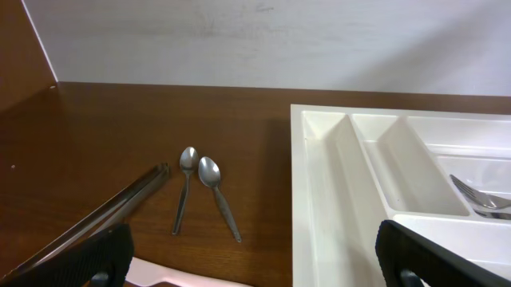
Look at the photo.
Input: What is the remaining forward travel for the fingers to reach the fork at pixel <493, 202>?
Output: Close to 7.3in.
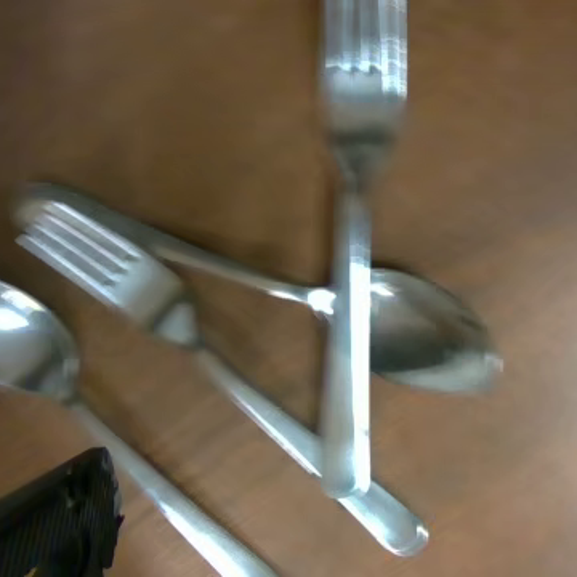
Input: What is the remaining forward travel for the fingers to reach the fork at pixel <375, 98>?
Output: Close to 5.3in.
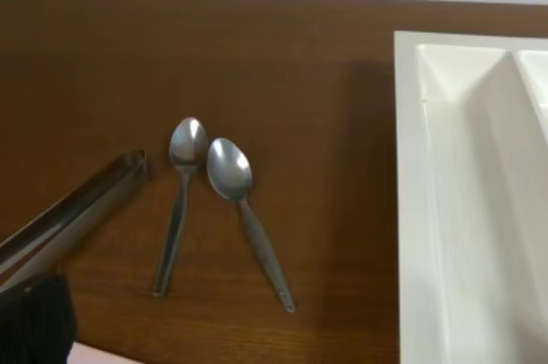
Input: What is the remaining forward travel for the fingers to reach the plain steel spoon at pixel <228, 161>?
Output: Close to 8.9in.
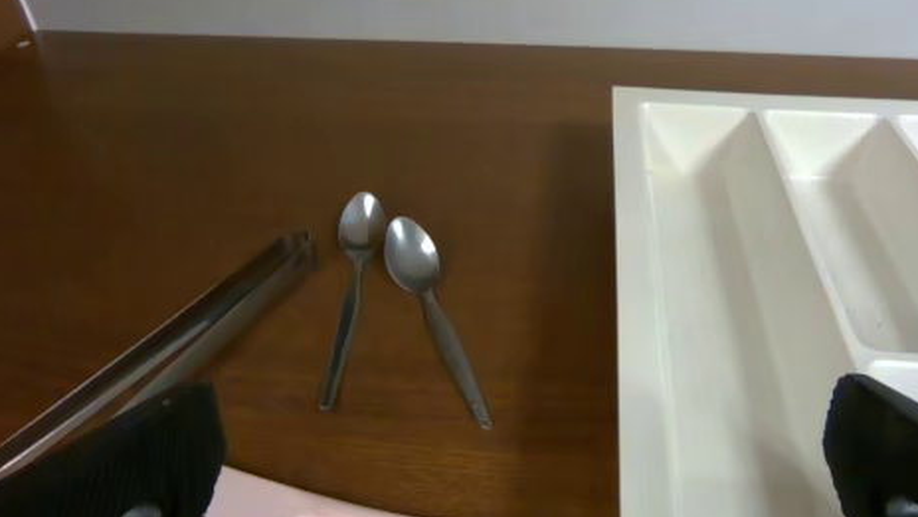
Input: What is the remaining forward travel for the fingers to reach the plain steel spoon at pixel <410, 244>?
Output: Close to 8.9in.
